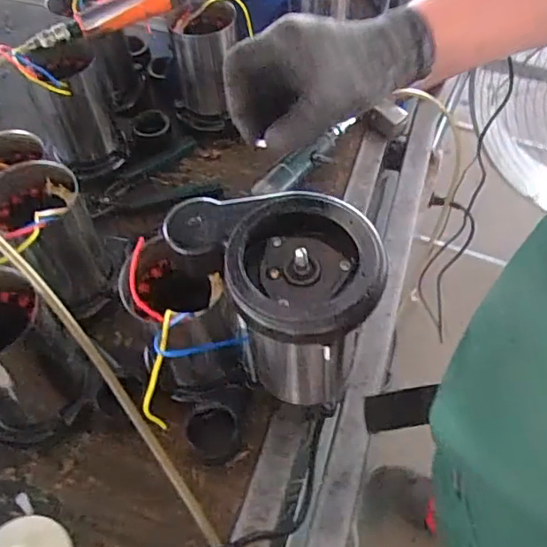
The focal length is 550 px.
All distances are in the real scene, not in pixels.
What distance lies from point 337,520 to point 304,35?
42.6cm

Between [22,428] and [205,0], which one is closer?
[22,428]

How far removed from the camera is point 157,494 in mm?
546

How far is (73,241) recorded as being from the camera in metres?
0.601

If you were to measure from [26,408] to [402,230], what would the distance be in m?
0.468

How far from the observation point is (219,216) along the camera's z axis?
42.6 cm

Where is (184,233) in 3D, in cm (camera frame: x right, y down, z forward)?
(-6.8, -3.2, 42.2)

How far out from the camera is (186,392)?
1.865 feet

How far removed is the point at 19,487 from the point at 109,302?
19.7 centimetres

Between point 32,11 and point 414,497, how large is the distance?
126.6cm

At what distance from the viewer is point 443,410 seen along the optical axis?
360 mm

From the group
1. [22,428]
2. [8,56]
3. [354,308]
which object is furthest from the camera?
[8,56]

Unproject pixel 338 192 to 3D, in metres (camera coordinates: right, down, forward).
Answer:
(0.090, -0.115, 0.750)

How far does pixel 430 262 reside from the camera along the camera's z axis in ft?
4.623

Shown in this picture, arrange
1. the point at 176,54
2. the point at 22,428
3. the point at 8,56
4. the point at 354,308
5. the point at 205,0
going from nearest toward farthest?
the point at 354,308 < the point at 22,428 < the point at 8,56 < the point at 205,0 < the point at 176,54

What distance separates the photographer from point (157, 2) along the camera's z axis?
657 mm

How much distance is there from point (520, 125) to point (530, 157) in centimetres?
11.6

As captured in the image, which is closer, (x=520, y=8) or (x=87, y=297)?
(x=520, y=8)

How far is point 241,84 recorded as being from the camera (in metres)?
0.378

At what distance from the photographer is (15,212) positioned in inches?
21.60

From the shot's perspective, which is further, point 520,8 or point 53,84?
point 53,84

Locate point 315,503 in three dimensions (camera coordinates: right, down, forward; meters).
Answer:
(0.040, 0.215, 0.534)

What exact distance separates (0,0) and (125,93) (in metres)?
0.431
